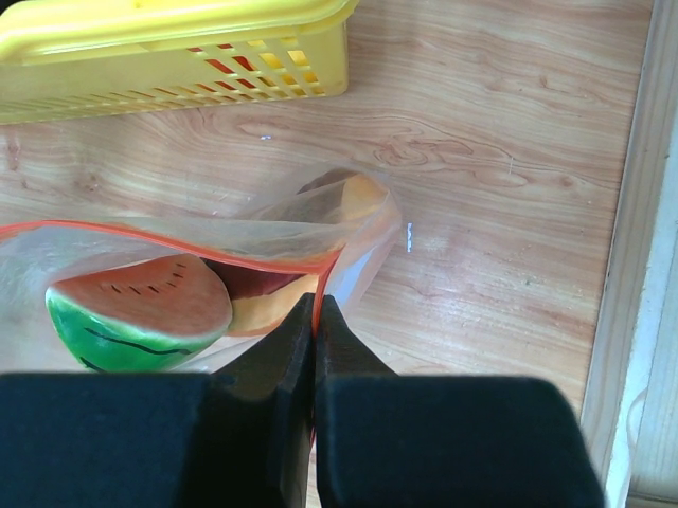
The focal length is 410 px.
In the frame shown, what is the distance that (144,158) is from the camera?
39.0 centimetres

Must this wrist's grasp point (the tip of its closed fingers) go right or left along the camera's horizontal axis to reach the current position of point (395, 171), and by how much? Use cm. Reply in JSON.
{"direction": "right", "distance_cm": 5.8}

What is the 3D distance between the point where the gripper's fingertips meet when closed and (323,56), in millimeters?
144

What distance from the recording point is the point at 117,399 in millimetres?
32

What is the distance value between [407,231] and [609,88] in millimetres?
197

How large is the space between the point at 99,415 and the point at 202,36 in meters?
0.145

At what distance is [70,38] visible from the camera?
137 millimetres

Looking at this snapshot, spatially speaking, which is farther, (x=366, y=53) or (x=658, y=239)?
(x=366, y=53)

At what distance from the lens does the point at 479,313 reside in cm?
36.1

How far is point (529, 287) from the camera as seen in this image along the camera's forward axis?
1.158ft

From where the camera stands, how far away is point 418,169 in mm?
355

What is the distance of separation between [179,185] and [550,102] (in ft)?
1.093

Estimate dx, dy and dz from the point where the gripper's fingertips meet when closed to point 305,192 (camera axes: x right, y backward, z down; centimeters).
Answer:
(-2.0, -21.7, -7.2)

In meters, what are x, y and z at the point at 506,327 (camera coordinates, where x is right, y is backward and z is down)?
(0.150, -0.359, 0.067)

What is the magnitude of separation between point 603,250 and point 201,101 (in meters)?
0.353

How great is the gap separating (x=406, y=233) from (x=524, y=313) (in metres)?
0.124

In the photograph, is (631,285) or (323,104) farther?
(323,104)

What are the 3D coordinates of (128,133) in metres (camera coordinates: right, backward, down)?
(-0.198, -0.390, -0.112)

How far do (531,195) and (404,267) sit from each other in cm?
12.2

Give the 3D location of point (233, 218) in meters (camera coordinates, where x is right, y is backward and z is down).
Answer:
(-0.096, -0.386, -0.031)

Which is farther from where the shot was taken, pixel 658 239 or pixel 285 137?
pixel 285 137

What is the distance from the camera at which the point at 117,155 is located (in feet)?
1.293

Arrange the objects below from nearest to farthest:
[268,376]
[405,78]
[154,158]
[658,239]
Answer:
[268,376] < [658,239] < [405,78] < [154,158]

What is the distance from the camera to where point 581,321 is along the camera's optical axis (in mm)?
350

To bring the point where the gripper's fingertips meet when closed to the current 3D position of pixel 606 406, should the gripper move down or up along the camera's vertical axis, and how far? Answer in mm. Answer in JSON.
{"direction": "down", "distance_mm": 104}

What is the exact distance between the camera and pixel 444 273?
0.362 meters

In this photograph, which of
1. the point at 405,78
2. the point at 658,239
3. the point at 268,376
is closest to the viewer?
the point at 268,376
